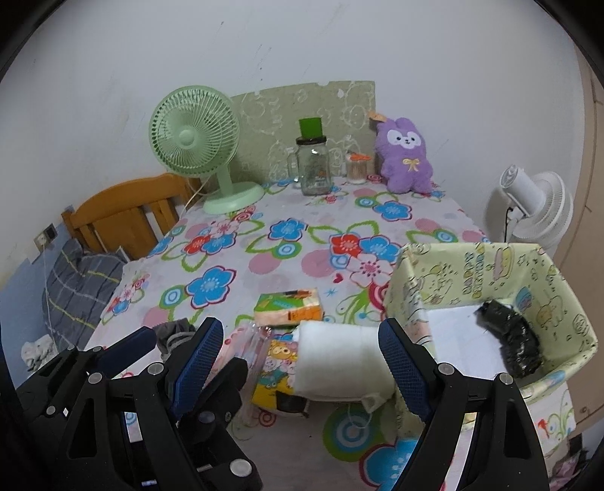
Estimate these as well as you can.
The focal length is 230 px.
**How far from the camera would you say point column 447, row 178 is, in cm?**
61.7

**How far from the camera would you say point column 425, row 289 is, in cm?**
21.1

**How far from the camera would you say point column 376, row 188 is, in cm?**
55.0

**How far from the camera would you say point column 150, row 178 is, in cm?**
65.5

